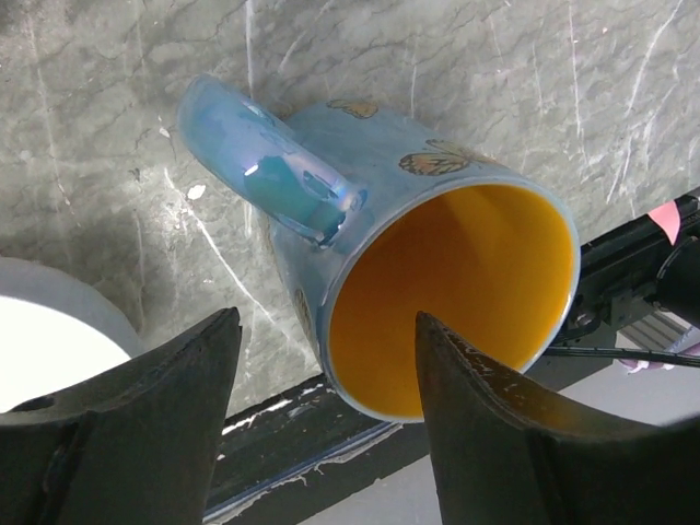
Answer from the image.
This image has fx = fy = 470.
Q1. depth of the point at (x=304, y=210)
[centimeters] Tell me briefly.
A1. Somewhere near 11.7 cm.

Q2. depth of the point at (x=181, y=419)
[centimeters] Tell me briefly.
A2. Somewhere near 9.5 cm.

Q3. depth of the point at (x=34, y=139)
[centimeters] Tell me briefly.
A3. Somewhere near 17.9 cm.

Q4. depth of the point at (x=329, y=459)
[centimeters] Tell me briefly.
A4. Somewhere near 32.1 cm.

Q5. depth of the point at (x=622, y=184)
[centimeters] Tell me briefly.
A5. Somewhere near 30.0 cm.

